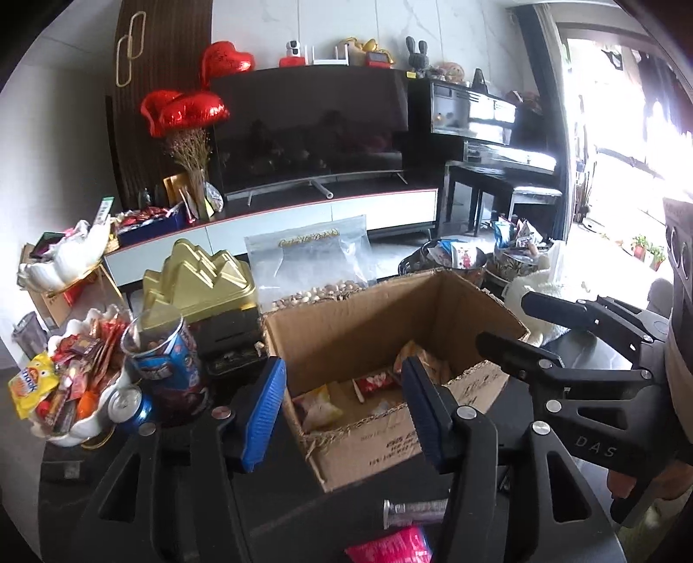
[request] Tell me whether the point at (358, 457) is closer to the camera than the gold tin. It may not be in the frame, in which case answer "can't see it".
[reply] Yes.
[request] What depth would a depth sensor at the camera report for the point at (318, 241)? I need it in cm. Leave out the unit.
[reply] 42.2
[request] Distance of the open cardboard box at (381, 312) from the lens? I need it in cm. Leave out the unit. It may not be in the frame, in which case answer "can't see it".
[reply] 31.9
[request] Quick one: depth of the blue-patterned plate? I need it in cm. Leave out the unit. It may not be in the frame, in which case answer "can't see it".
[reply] can't see it
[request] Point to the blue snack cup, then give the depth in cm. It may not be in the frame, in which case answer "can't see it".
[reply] (166, 360), 25.1 cm
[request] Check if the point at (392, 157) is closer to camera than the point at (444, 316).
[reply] No.
